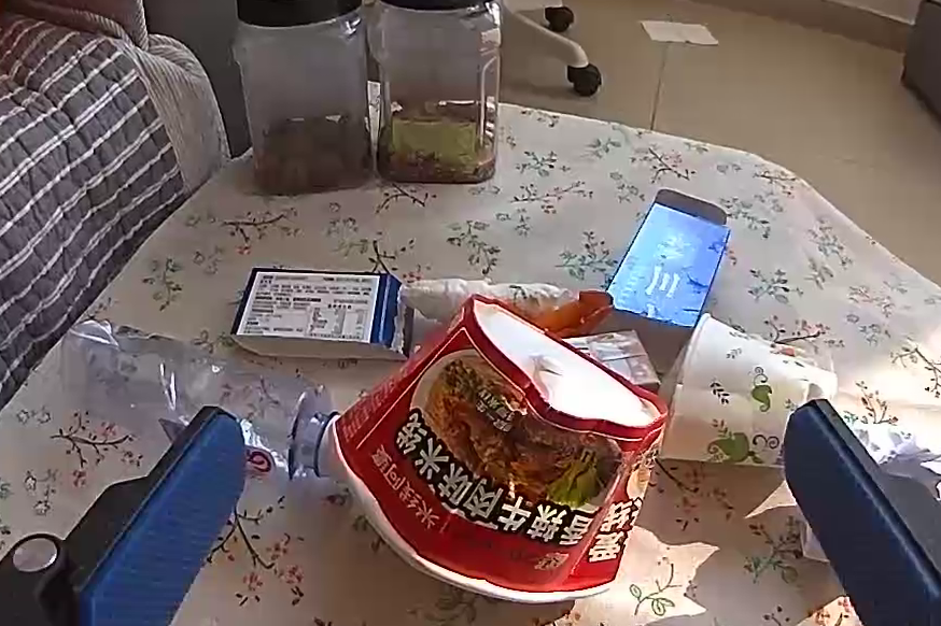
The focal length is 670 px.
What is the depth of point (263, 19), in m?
0.411
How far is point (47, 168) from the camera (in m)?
0.339
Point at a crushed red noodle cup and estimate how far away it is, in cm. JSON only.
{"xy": [516, 464], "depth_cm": 22.0}
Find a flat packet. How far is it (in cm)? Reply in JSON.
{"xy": [311, 308], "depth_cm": 37.1}
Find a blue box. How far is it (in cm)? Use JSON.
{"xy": [668, 258], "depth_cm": 38.9}
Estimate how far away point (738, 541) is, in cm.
28.8
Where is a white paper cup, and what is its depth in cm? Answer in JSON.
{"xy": [743, 394], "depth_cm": 30.0}
